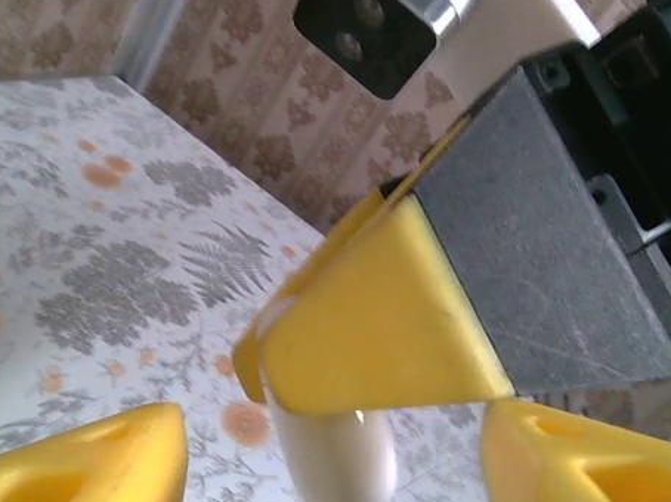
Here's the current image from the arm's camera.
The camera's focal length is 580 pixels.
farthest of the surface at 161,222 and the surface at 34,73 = The surface at 34,73
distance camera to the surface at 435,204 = 4.0 inches
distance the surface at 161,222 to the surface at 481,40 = 19.0 inches
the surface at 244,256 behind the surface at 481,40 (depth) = 18.4 inches
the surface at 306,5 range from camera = 6.4 inches
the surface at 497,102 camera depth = 4.3 inches
